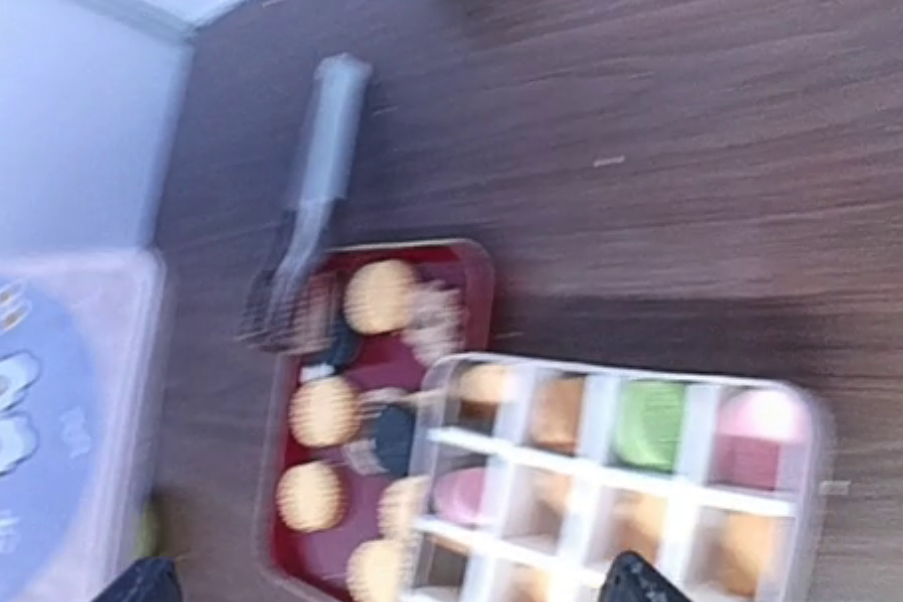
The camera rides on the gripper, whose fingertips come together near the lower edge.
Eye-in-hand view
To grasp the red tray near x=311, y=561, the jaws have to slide left.
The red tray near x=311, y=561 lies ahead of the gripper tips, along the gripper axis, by 24.2 cm.
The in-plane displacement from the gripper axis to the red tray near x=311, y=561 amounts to 4.7 cm left and 29.5 cm down.
